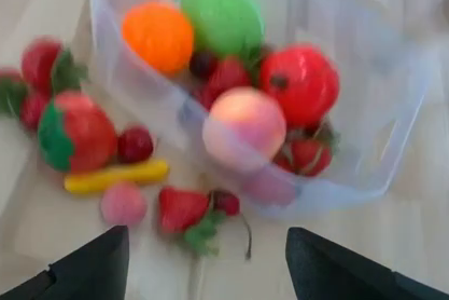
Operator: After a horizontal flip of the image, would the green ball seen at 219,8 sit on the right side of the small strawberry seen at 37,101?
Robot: no
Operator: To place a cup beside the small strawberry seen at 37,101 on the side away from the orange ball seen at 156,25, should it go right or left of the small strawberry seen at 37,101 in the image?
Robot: left
